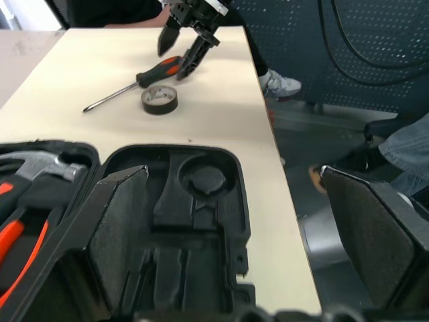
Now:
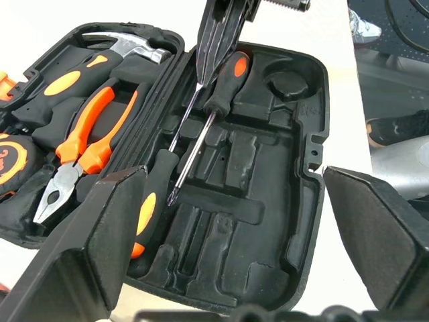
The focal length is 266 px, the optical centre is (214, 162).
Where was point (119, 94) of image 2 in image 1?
[28, 227]
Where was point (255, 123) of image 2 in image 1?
[179, 230]
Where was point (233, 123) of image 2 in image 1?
[159, 232]
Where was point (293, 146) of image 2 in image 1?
[221, 248]
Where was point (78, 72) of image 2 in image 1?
out of view
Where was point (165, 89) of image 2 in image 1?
hidden
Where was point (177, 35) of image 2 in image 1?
[90, 147]
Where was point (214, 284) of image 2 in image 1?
out of view
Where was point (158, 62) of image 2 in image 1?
[72, 180]
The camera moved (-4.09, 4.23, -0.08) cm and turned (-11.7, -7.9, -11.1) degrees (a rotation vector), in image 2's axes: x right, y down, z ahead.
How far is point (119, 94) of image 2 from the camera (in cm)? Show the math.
In image 1: (28, 227)
Lens distortion: small
Without the rotation = (28, 227) rotated by (11.7, 7.9, 11.1) degrees = (77, 139)
Disparity in y = 139 - 94 = 45 px
Pixels from centre = 139 - 162 = -23 px
Depth = (focal length * move down - pixels from centre * move ahead) / disparity = (266 * 4.23 - (-23) * (-0.08)) / 45 = (1125.18 - 1.84) / 45 = 1123.34 / 45 = 25.0 cm
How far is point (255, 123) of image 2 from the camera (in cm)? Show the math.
In image 1: (179, 230)
Lens distortion: small
Without the rotation = (179, 230) rotated by (11.7, 7.9, 11.1) degrees = (209, 170)
Disparity in y = 170 - 123 = 47 px
Pixels from centre = 170 - 162 = 8 px
Depth = (focal length * move down - pixels from centre * move ahead) / disparity = (266 * 4.23 - 8 * (-0.08)) / 47 = (1125.18 - (-0.64)) / 47 = 1125.82 / 47 = 24.0 cm
